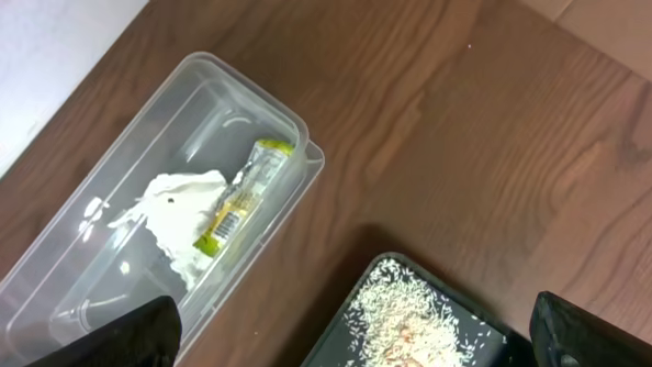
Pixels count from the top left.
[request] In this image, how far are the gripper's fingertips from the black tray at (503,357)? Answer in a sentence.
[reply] The black tray at (503,357) is 33.7 cm away.
